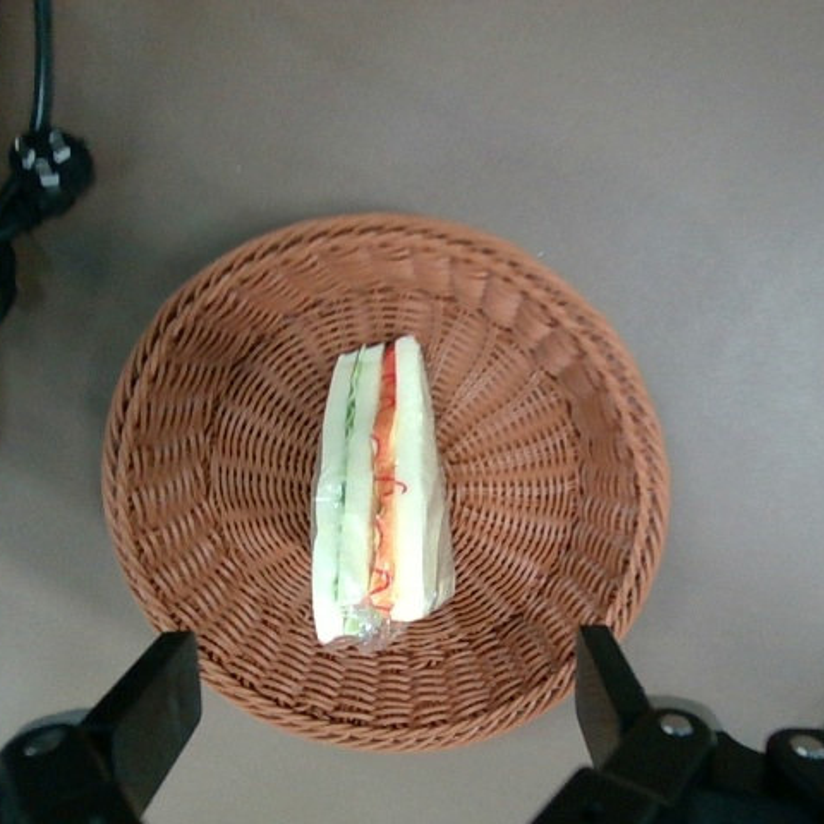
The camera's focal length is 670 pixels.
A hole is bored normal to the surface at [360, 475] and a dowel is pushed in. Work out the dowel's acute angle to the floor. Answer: Around 46°
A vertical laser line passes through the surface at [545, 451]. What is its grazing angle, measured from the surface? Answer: Around 79°
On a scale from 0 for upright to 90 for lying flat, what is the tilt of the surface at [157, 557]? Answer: Around 34°
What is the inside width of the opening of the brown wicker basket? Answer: Around 271 millimeters
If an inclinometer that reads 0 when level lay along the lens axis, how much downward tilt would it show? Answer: Around 76°
